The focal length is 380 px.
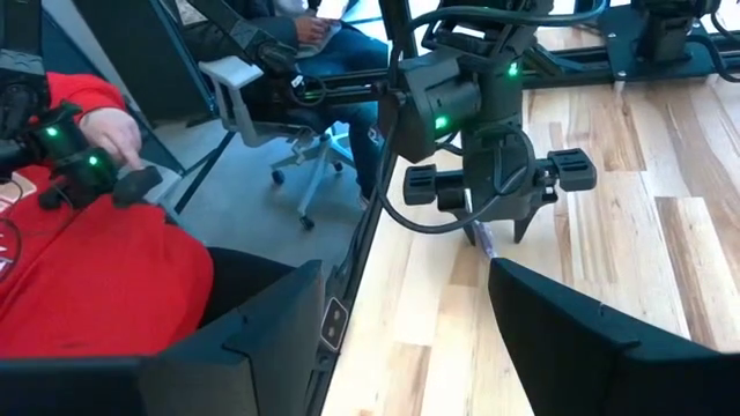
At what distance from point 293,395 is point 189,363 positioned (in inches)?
1.67

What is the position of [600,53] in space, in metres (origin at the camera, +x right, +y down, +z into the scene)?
(0.345, -0.239, 0.575)

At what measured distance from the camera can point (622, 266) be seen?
0.377m

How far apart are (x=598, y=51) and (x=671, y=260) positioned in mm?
368

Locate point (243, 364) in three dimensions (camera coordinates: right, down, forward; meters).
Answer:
(-0.020, 0.023, 0.056)

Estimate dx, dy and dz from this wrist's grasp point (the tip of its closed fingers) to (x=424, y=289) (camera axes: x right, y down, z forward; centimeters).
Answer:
(4.2, 7.2, 31.0)

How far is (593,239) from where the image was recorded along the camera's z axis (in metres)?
0.405

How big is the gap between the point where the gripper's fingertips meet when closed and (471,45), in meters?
0.247

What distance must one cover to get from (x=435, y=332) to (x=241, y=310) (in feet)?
1.113

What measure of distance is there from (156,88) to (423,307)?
2.719 metres

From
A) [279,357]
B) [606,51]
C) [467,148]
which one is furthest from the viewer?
[606,51]

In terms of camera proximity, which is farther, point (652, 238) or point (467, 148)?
point (652, 238)

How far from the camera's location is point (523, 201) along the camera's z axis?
0.344 m

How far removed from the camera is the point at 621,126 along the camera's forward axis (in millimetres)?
496

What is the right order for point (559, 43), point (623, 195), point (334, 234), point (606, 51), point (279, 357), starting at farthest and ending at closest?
1. point (334, 234)
2. point (559, 43)
3. point (606, 51)
4. point (623, 195)
5. point (279, 357)

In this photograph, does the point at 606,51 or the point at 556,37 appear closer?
the point at 606,51

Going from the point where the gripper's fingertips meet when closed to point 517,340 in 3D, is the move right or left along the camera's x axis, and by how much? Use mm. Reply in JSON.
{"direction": "right", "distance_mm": 23}

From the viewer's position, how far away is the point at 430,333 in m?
0.385

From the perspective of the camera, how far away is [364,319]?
1.358 feet

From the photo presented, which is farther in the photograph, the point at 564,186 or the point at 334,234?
the point at 334,234

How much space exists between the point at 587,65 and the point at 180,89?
258.9cm

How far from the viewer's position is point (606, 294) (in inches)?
14.38

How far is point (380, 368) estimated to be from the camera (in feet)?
1.231

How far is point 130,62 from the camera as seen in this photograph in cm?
232.8

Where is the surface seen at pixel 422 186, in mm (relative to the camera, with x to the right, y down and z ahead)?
(47, -22, 394)

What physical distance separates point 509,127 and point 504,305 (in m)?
0.262

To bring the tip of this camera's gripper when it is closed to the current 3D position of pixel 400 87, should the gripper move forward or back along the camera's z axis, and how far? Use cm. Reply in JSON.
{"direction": "forward", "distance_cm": 17.9}
